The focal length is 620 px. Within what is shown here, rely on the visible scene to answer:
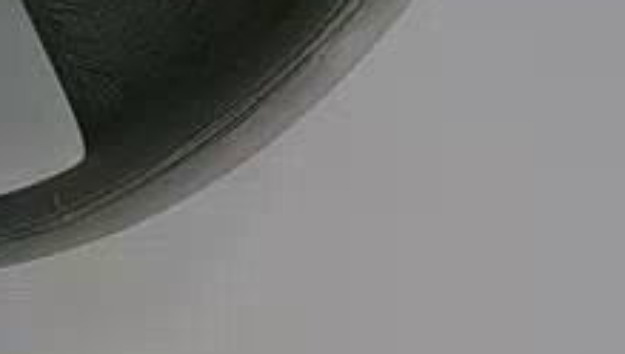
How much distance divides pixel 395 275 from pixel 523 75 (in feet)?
0.24

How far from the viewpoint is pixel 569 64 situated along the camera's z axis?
20.6 cm

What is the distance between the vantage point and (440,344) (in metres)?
0.20

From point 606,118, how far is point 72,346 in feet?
0.62

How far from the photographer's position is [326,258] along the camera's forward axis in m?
0.20

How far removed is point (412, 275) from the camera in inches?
8.04

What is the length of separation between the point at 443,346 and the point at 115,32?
0.14m

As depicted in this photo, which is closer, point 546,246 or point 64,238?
point 64,238

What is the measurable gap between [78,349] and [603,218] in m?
0.18

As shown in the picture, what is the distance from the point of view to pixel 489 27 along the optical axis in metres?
0.20

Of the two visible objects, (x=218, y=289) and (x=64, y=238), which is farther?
(x=218, y=289)

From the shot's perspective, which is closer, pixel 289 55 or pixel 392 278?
pixel 289 55

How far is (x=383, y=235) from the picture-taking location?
0.20m

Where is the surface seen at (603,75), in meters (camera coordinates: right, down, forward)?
(0.088, -0.030, 0.207)

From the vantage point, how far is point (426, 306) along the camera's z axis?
0.20 m

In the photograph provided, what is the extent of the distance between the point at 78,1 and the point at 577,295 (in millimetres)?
173

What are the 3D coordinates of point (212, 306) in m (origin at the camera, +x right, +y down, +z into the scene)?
(-0.033, 0.043, 0.201)

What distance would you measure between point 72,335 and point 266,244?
74mm

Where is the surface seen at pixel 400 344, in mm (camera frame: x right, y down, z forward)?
(29, 55, 205)

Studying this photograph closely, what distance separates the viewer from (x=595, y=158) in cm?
20.7

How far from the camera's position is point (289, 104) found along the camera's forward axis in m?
0.12
